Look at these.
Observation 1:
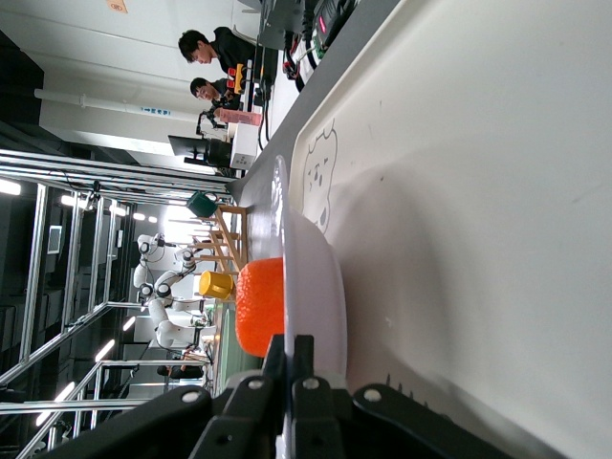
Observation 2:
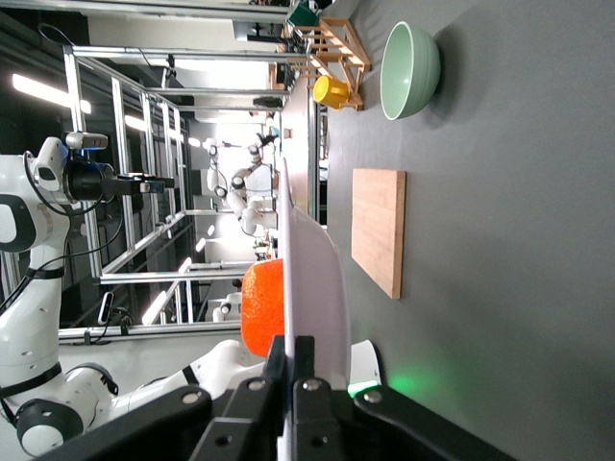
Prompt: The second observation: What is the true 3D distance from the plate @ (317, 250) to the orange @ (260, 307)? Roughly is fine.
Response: About 5 centimetres

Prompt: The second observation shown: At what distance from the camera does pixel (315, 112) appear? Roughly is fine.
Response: About 214 centimetres

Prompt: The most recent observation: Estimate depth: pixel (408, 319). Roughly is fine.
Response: About 66 centimetres

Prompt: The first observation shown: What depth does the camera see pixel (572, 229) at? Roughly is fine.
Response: About 9 centimetres

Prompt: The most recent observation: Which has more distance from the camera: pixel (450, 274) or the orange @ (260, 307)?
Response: Pixel (450, 274)

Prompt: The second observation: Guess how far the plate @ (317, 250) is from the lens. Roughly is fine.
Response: About 19 centimetres

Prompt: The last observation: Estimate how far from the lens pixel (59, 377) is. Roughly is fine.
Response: About 79 centimetres

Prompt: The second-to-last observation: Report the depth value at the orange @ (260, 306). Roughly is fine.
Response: About 20 centimetres

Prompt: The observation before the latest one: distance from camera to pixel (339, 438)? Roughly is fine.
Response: About 9 centimetres

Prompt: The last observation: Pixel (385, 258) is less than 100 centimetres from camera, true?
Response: Yes

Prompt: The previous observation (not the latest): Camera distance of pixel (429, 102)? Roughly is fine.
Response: About 17 centimetres

